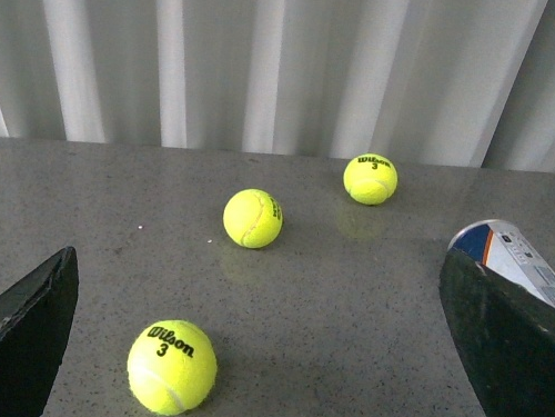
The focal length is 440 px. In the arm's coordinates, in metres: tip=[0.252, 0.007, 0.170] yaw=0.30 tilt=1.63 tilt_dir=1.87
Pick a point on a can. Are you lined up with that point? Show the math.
Can: pixel (493, 241)
Where the gripper would land if lowered vertically: below the picture
Offset right in the picture ≈ 0.241 m
Offset up in the picture ≈ 0.233 m
Picture right, in the arm's axes = (cos(yaw), sin(yaw)) = (cos(0.30), sin(0.30)) = (0.955, 0.296)
Picture up, in the arm's axes = (-sin(yaw), cos(yaw)) = (-0.296, 0.955)
Move = offset right × picture right + offset up × picture up = 0.241 × (0.955, 0.296) + 0.233 × (-0.296, 0.955) = (0.161, 0.294) m
Goal = tip + move = (0.252, 0.007) + (0.161, 0.294) = (0.413, 0.301) m
Length of the move = √(0.161² + 0.294²) = 0.335 m
Lined up (within 0.02 m)? 0.335 ≥ 0.02, so no
